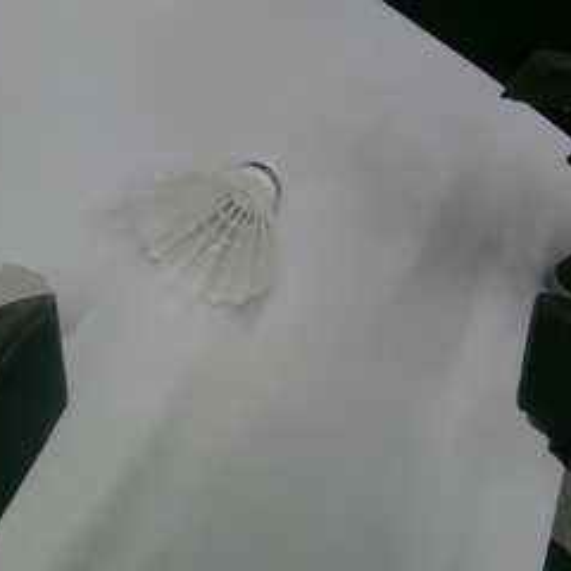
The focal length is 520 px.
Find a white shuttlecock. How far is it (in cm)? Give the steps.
Pixel: (210, 217)
Opposite edges: (143, 233), (274, 233)
Apparent size = 274 - 143 = 131 px
Real size ≈ 6.7 cm
Depth = focal length · real size / apparent size = 520 · 6.7 / 131 = 26.6 cm
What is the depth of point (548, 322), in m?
0.079
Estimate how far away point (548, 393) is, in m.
0.079
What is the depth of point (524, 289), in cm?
31.5
